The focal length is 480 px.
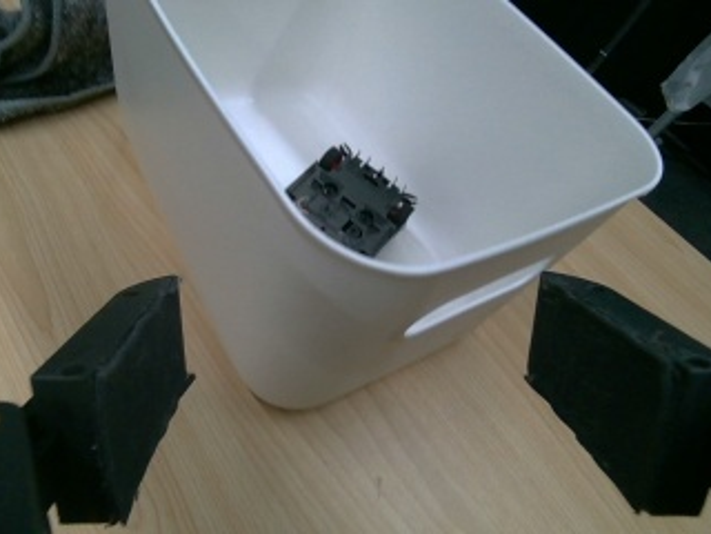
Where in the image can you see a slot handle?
[476, 303]

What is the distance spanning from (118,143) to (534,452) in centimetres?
32.7

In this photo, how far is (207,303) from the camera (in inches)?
9.92

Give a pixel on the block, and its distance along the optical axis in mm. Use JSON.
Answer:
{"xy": [354, 201], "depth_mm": 298}

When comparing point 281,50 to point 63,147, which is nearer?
point 63,147

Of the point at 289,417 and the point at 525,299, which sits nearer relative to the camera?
the point at 289,417

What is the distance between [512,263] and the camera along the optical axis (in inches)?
7.70

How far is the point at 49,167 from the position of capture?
0.285m

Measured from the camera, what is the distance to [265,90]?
378 millimetres

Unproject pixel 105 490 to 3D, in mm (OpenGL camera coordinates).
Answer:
(-33, -30, -61)

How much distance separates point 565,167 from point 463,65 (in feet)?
0.289

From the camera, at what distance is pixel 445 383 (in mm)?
295

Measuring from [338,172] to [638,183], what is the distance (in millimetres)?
161

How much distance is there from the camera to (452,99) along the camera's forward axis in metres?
0.312

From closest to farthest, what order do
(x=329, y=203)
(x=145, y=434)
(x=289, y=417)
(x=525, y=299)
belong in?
(x=145, y=434), (x=289, y=417), (x=329, y=203), (x=525, y=299)

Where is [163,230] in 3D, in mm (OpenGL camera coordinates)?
(-119, 23, -289)

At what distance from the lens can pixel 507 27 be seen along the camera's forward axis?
0.882ft

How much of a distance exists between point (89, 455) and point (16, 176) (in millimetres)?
285

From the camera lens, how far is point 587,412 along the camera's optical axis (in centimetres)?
8.4
